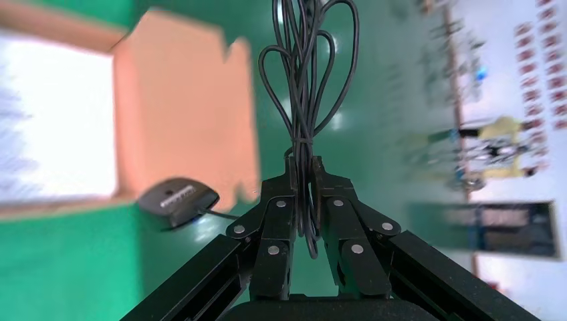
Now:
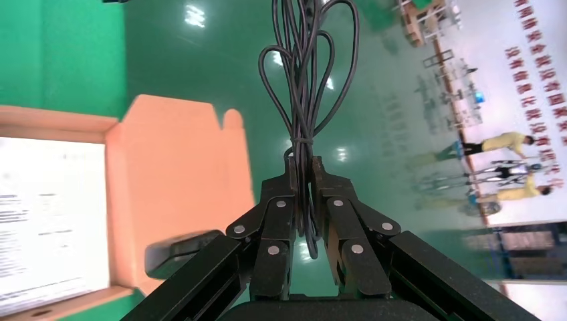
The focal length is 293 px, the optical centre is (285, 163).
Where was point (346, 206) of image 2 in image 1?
on the gripper
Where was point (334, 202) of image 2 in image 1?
on the gripper
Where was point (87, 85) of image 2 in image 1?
out of view
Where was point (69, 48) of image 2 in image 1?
out of view
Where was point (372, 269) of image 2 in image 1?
on the gripper
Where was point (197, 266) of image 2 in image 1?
on the gripper
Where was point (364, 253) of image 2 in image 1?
on the gripper
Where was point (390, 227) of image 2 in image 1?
on the gripper
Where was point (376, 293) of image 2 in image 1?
on the gripper
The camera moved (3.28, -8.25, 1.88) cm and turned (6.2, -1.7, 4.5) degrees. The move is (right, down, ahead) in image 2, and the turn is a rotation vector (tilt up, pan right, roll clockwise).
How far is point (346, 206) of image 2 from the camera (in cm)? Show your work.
Same point in image 1: it moves with the camera, so can't triangulate
Depth by eye ≈ 11.1 cm
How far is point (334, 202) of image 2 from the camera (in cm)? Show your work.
Same point in image 1: it moves with the camera, so can't triangulate
Depth by eye ≈ 11.4 cm
